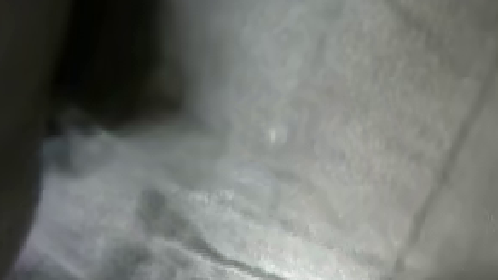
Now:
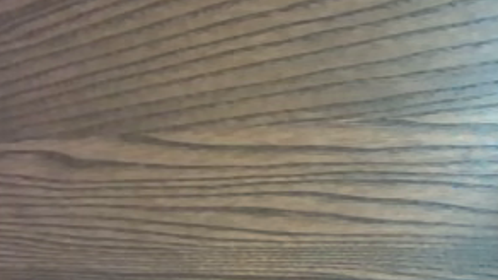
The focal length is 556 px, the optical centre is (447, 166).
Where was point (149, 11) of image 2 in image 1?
out of view
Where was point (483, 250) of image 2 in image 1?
out of view
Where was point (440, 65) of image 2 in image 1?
out of view
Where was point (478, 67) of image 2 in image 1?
out of view
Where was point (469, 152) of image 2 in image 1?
out of view
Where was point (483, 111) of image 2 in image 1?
out of view
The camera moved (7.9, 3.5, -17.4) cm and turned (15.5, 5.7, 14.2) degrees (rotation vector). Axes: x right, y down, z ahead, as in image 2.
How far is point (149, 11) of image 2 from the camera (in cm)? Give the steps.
In image 1: out of view, so can't triangulate
Depth by eye ≈ 26.9 cm
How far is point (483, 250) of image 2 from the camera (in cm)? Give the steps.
In image 1: out of view, so can't triangulate
Depth by eye ≈ 24.0 cm
